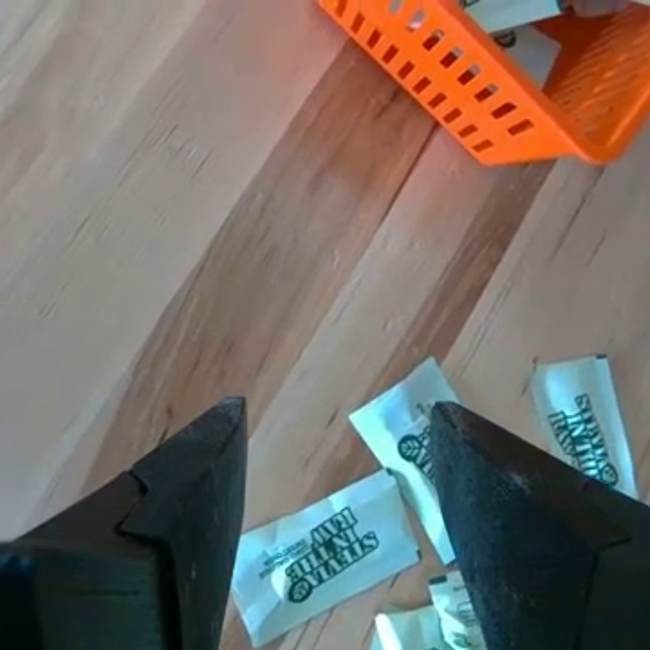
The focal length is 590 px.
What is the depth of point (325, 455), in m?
0.192
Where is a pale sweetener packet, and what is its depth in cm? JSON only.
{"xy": [573, 390], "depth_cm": 21.1}
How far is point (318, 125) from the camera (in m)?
0.196
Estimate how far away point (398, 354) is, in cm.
19.9
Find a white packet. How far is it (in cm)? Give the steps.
Location: (336, 547)
Opposite edges: (299, 513), (343, 600)
Size in the image = sqrt((343 - 299)^2 + (600 - 513)^2) = 97 px
Actual size ≈ 3.2 cm
Depth = focal length * actual size / size in the image = 590 * 3.2 / 97 = 19.5 cm
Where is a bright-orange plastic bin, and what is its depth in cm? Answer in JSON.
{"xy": [517, 123], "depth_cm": 16.9}
